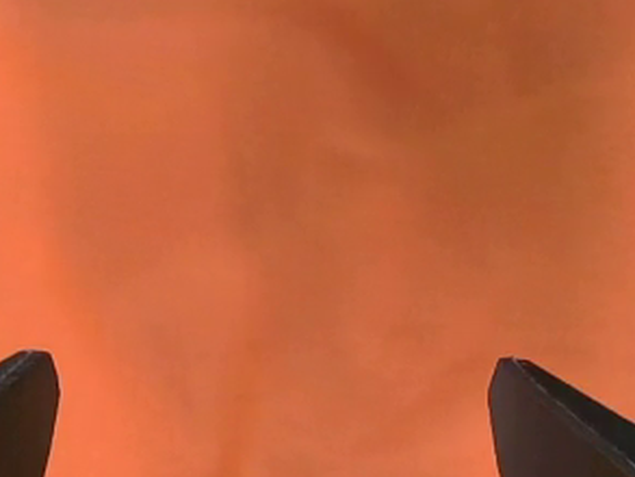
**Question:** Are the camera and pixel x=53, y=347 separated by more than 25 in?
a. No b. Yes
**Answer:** a. No

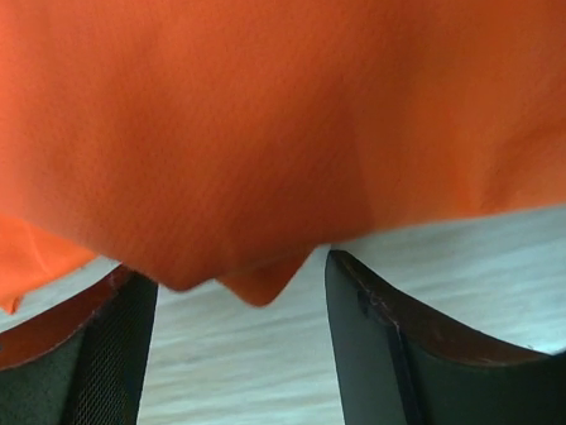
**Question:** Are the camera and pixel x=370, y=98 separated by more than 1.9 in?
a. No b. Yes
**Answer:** b. Yes

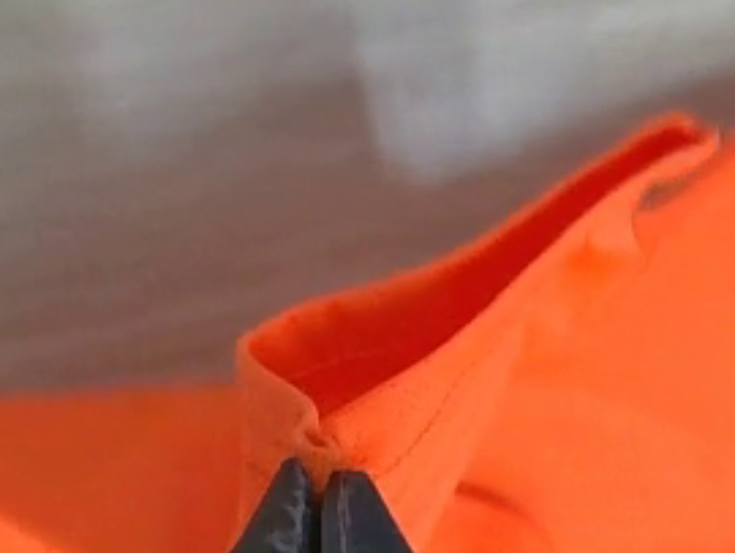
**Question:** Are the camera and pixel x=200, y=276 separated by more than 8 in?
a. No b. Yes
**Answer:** b. Yes

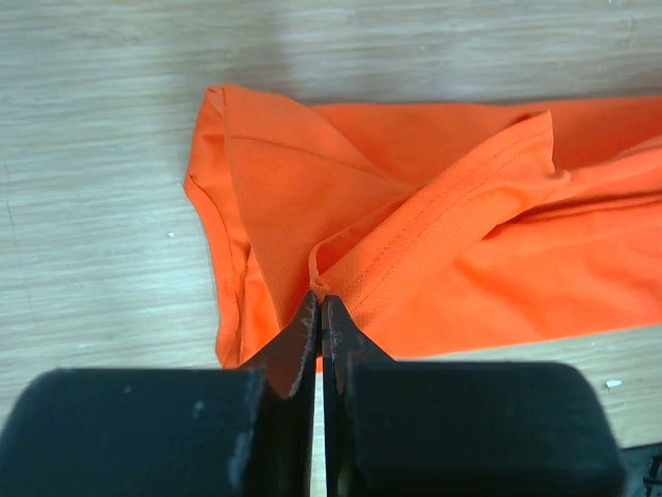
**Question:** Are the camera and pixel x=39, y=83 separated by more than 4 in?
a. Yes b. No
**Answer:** a. Yes

